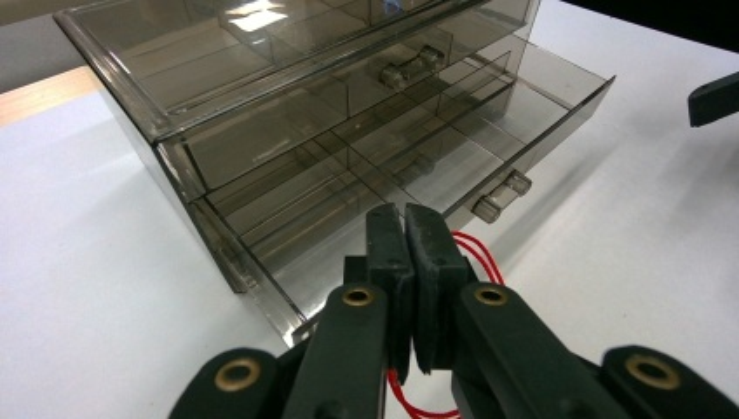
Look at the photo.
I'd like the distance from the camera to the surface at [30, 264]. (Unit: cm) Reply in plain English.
Maybe 21.4 centimetres.
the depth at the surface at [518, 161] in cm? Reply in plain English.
Roughly 18.5 centimetres.
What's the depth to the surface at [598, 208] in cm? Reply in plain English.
The surface at [598, 208] sits about 24.4 centimetres away.
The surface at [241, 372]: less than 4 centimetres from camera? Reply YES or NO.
NO
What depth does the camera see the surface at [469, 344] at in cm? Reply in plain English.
Roughly 6.7 centimetres.
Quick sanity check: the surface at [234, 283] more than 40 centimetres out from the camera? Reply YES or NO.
NO
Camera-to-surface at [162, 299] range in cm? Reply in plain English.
20.1 centimetres, roughly.
